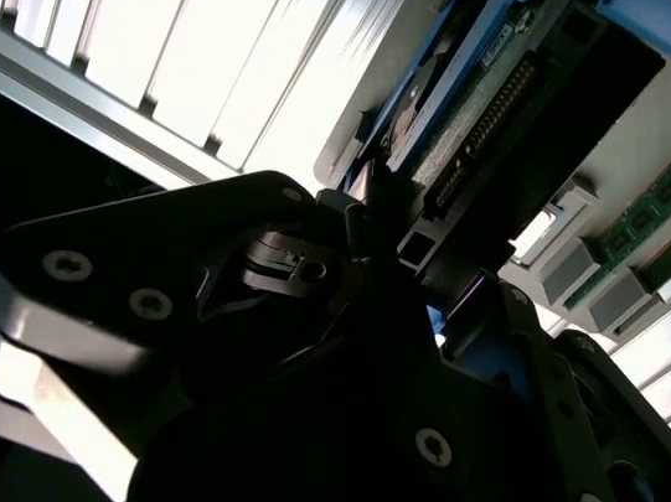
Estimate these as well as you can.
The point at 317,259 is 162 millimeters above the table.
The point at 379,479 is 216 millimeters above the table.
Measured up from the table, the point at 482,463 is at 208 millimeters.
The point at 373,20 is 0 millimeters above the table.
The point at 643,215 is 22 millimeters above the table.
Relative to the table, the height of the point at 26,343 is 209 millimeters.
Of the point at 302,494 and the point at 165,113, the point at 165,113 is lower.
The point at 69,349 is 209 millimeters above the table.
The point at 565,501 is 213 millimeters above the table.
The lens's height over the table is 255 millimeters.
